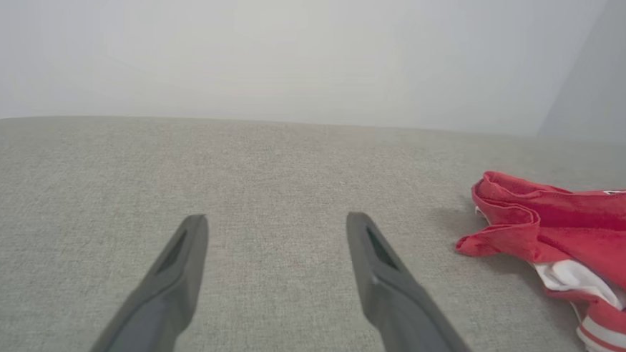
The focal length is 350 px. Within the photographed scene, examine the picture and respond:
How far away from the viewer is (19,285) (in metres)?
0.20

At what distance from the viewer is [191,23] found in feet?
1.76

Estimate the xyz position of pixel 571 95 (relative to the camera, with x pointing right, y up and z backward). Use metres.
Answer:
(0.541, 0.169, -0.760)

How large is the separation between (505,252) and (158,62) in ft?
1.80

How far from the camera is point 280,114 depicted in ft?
2.12

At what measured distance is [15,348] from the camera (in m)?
0.17

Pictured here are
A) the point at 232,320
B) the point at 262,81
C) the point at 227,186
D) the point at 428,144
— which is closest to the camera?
the point at 232,320

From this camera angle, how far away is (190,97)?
59.8cm

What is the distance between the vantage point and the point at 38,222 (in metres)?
0.25

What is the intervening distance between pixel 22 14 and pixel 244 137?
0.42 meters

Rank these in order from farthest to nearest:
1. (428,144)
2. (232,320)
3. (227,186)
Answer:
(428,144) → (227,186) → (232,320)

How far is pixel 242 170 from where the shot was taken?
13.06 inches

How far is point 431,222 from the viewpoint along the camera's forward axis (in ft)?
0.98

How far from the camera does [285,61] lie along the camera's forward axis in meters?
0.60

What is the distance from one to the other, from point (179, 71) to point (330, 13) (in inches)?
10.60

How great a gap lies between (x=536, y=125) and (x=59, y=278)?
87.9cm

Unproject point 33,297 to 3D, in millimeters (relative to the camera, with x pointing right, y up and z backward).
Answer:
(-167, -74, -195)

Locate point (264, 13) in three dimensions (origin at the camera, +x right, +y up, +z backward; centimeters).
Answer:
(-7.8, 26.3, -55.0)

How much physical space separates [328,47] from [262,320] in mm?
504

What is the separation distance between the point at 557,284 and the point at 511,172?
0.588ft

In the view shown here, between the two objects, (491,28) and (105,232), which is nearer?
(105,232)

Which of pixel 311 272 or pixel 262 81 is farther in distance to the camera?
pixel 262 81

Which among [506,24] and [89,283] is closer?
[89,283]
